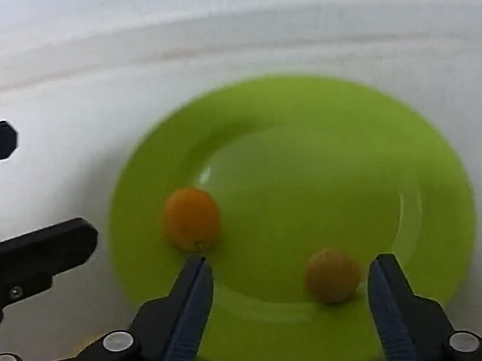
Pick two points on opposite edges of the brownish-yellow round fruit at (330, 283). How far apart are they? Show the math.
Actual size ≈ 2.8 cm
Endpoints: (324, 303), (340, 251)
Size in the image = √((340 − 324)² + (303 − 251)²) = 54 px
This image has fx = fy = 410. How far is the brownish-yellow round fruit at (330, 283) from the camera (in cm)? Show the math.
Distance = focal length × actual size ÷ size in the image = 410 × 2.8 ÷ 54 = 21.3 cm
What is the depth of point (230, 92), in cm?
30.6
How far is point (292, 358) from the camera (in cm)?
17.4
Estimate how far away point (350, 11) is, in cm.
36.8
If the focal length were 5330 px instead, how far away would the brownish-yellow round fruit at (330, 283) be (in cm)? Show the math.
Distance = focal length × actual size ÷ size in the image = 5330 × 2.8 ÷ 54 = 276.4 cm
